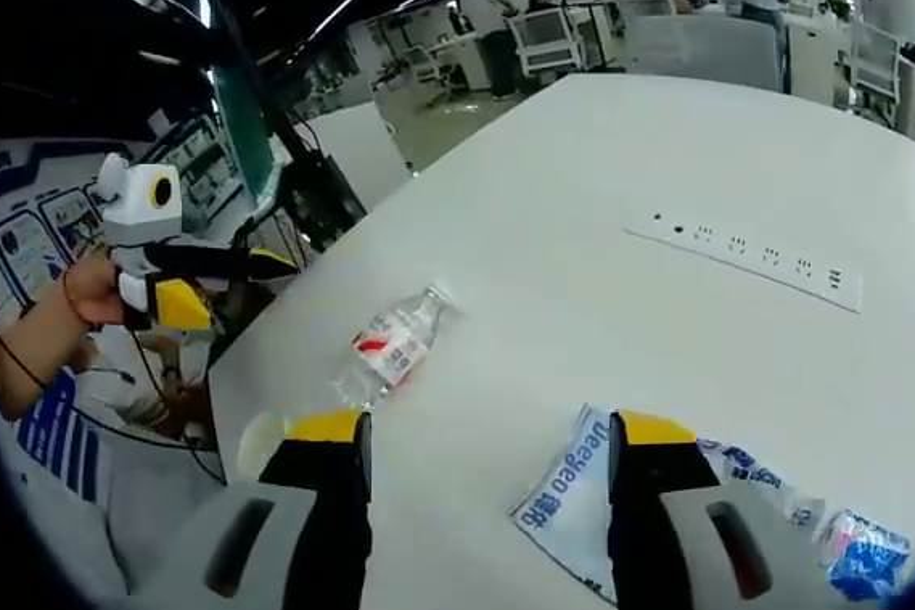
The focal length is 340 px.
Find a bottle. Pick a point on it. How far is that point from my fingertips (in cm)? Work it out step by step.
Where the fingertips would meet: pixel (510, 402), depth ≈ 12.8 cm
Bottle: pixel (388, 350), depth ≈ 29.0 cm
Ahead = object depth − fingertip depth = 29.0 − 12.8 = 16.2 cm
Right of the fingertips ≈ -9.5 cm
Down from the fingertips ≈ 2.2 cm
Straight-line distance = √(ahead² + right² + down²) = √(16.2² + (-9.5)² + 2.2²) = 18.9 cm
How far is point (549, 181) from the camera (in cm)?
48.7
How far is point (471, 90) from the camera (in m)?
4.082
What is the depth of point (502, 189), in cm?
51.2
